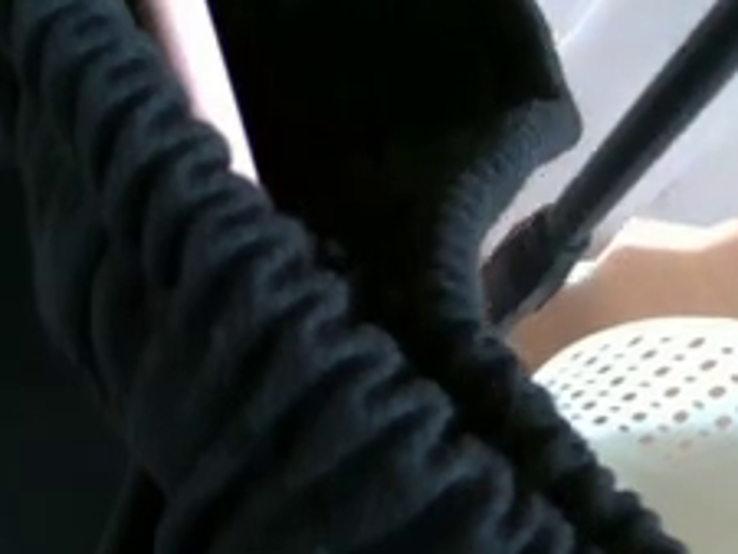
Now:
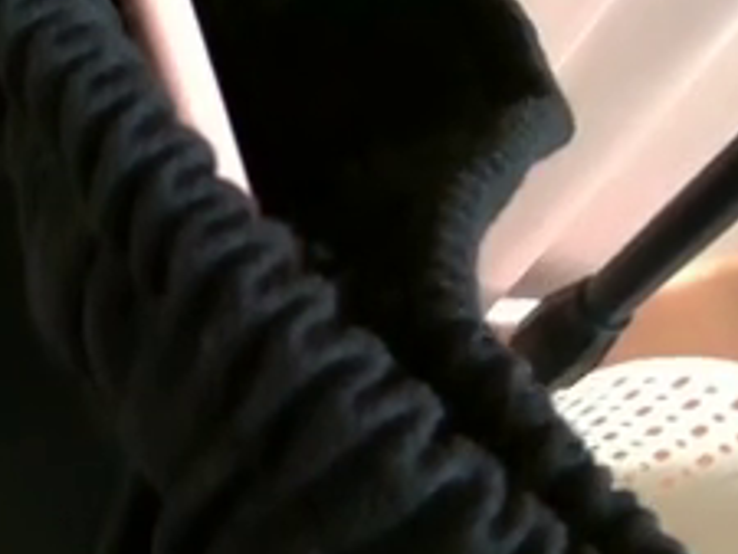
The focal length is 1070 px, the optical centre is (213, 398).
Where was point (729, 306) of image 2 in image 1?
out of view
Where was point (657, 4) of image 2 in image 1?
out of view
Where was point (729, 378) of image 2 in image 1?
out of view
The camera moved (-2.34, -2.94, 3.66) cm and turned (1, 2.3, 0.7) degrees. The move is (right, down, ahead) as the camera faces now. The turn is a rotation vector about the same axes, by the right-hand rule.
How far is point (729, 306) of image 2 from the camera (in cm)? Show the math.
In image 1: out of view, so can't triangulate
Depth by eye: about 152.2 cm
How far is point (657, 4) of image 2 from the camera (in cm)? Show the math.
In image 1: out of view, so can't triangulate
Depth by eye: about 76.7 cm
